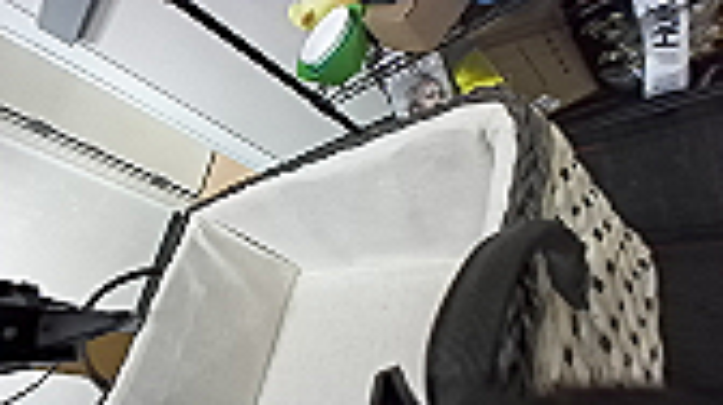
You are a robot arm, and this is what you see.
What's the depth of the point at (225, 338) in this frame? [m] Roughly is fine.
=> around 0.39 meters
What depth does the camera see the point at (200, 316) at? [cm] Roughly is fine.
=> around 38 centimeters
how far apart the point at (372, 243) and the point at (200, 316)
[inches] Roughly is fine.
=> around 8 inches
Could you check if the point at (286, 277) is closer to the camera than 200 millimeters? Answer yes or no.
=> no
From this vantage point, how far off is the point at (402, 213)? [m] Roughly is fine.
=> around 0.30 meters
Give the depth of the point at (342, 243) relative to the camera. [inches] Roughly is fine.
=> around 15 inches
